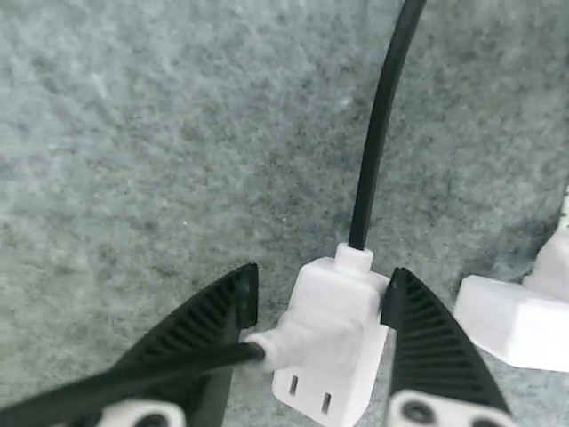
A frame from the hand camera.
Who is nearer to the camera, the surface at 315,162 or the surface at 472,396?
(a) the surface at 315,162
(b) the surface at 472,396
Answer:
(b)
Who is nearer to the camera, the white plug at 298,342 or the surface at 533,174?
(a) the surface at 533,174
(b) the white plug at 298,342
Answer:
(b)
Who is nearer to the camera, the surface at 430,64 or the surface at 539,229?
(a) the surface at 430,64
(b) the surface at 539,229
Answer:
(a)
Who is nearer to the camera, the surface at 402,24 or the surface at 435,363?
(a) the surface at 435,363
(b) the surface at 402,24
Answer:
(a)
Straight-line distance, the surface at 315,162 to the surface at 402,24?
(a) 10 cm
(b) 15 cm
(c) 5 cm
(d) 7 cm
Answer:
(c)
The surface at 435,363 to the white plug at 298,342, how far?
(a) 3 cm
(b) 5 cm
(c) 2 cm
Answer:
(a)
